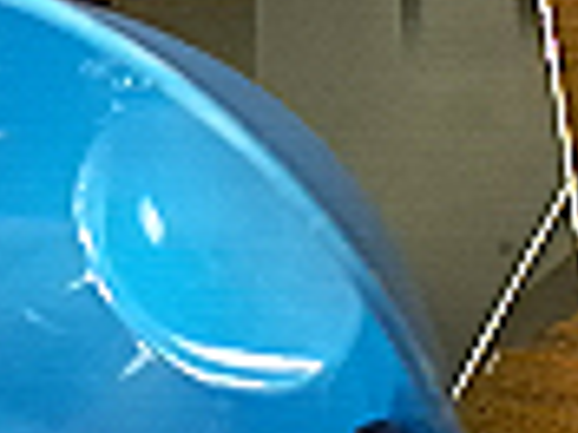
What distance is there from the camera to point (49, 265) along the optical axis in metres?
0.187

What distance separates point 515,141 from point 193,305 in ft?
1.001

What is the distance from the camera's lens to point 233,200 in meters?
0.162

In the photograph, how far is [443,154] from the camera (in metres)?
0.424

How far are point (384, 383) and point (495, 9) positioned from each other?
36.9cm

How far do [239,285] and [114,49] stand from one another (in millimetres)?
91

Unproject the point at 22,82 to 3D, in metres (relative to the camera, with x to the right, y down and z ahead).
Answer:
(-0.067, -0.034, 0.151)

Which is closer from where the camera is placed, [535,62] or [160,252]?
[160,252]

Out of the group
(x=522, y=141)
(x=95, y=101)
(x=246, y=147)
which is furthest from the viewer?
(x=522, y=141)

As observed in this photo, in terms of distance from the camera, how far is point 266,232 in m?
0.162

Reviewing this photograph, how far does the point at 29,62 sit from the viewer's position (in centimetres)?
14.5

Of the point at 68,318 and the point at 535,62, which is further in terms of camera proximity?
the point at 535,62

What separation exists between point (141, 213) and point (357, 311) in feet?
0.234

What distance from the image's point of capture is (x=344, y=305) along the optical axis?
15.9cm

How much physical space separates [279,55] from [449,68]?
0.140m

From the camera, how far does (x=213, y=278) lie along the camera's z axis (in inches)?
6.96

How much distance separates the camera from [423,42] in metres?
0.445

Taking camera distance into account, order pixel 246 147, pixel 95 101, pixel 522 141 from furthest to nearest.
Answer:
pixel 522 141, pixel 95 101, pixel 246 147

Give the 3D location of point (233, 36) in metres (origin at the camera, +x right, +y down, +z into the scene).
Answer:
(-0.053, -0.172, 0.559)

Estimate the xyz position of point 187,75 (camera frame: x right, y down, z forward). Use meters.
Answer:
(-0.016, -0.023, 0.096)

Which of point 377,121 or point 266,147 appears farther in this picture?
point 377,121

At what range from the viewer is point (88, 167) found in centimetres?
17.9

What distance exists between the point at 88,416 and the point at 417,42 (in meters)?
0.363
